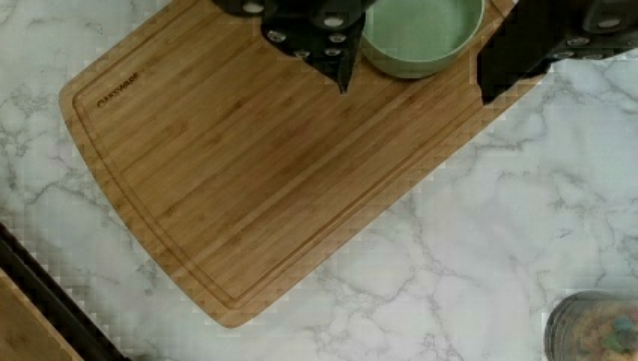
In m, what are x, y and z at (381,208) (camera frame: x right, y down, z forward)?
(0.052, 0.030, 0.436)

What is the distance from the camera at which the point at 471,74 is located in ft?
1.481

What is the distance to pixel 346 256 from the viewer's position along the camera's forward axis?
0.440 metres

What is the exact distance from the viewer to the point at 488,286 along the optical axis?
436 mm

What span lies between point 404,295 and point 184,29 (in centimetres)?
33.6

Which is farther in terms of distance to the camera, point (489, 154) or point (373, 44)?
point (489, 154)

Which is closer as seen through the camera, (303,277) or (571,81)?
(303,277)

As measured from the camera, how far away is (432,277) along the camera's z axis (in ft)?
1.433

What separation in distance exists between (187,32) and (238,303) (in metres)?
0.267

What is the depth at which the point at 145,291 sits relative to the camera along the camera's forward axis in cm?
43.9

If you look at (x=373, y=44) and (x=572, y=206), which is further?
(x=572, y=206)

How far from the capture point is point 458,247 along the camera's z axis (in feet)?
1.447

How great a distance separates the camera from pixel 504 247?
44.1 centimetres

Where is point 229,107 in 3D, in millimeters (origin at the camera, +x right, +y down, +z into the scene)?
(-93, -66, 450)

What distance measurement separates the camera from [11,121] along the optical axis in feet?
1.508

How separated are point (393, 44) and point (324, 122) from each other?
0.321ft

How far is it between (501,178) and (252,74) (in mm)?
264

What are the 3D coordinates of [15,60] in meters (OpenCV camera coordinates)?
(-0.312, -0.116, 0.467)

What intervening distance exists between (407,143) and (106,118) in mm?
290

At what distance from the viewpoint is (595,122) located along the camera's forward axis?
18.15 inches

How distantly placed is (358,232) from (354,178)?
2.04 inches
